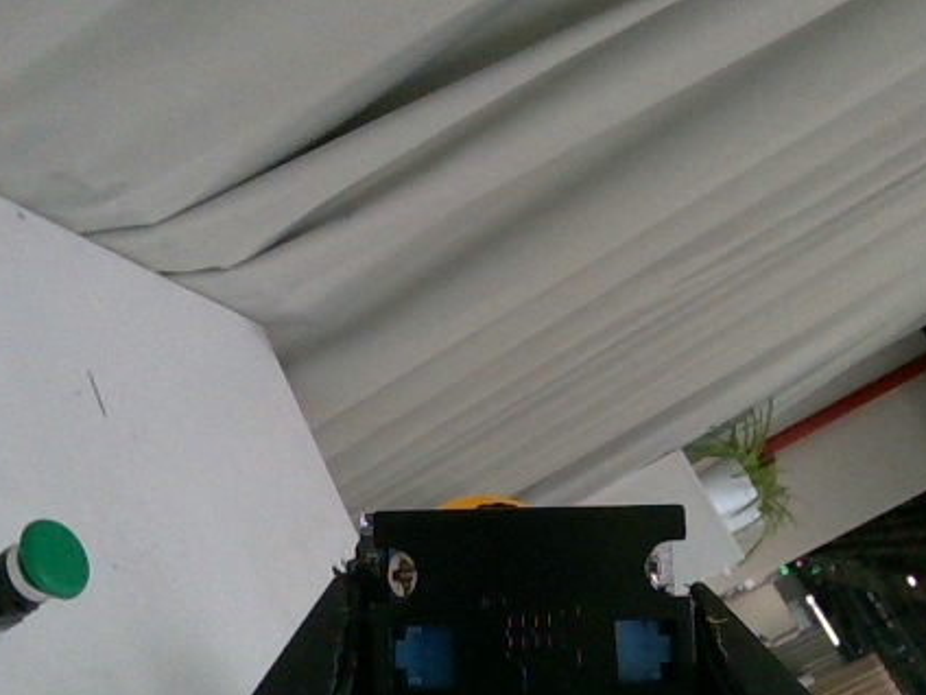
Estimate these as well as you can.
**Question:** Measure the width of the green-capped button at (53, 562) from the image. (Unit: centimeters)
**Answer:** The green-capped button at (53, 562) measures 3.0 cm across.

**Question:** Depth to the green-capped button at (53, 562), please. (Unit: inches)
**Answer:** The distance between the lens and the green-capped button at (53, 562) is 15.0 in.

